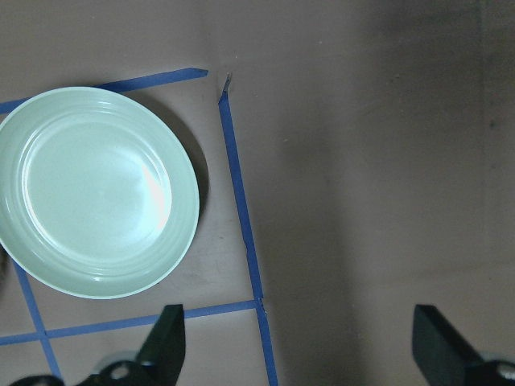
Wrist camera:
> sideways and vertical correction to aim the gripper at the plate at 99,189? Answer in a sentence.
Before approaching the plate at 99,189, the arm must first move 0.168 meters left and 0.040 meters up.
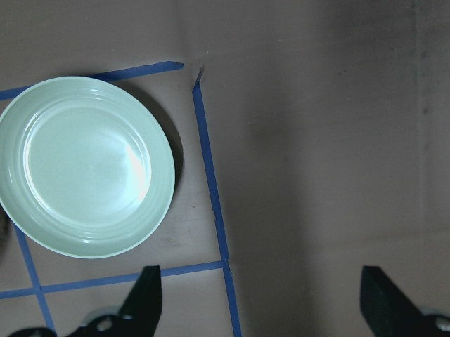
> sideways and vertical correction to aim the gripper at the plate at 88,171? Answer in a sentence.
Before approaching the plate at 88,171, the arm must first move 0.170 meters left and 0.032 meters up.
